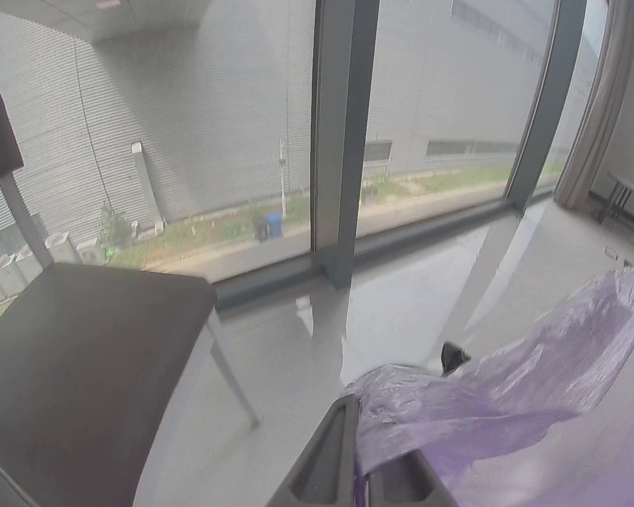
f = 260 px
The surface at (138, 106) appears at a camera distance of 510 mm.
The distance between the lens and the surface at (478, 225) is 1294 mm.
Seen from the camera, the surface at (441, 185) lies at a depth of 1133 mm.
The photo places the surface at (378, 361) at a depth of 700 mm.
